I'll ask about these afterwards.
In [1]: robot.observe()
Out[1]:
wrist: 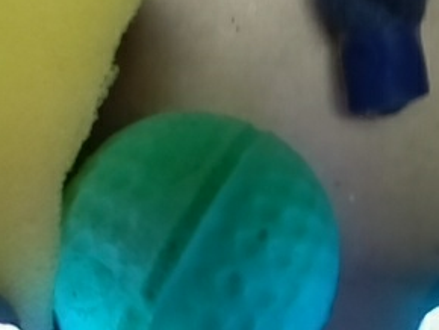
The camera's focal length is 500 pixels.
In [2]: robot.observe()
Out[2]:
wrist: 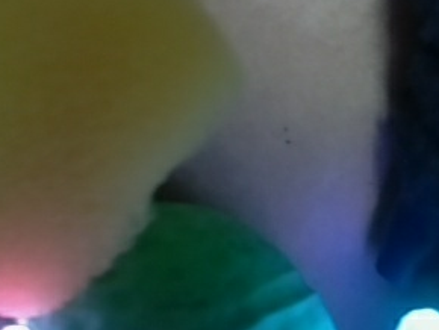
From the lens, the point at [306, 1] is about 5.2cm away.
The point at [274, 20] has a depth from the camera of 5.3cm.
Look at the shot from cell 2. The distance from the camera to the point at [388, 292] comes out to 6.4cm.
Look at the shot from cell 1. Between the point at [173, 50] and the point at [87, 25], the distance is 1.9cm.
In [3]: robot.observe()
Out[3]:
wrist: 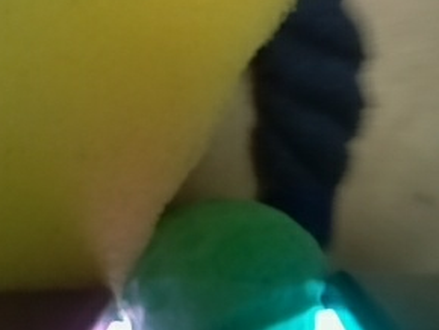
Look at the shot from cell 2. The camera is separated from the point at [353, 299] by 6.4cm.
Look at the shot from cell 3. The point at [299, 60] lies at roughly 7.9cm from the camera.
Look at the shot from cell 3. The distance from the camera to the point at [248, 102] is 8.7cm.
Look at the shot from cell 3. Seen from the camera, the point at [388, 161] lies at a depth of 9.2cm.
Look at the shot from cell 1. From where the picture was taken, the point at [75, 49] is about 6.4cm away.
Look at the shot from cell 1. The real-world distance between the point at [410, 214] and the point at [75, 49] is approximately 6.1cm.
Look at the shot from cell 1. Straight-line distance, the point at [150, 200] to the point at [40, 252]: 1.9cm.
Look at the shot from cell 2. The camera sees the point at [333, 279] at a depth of 6.3cm.
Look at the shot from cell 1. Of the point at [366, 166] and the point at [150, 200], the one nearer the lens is the point at [150, 200].
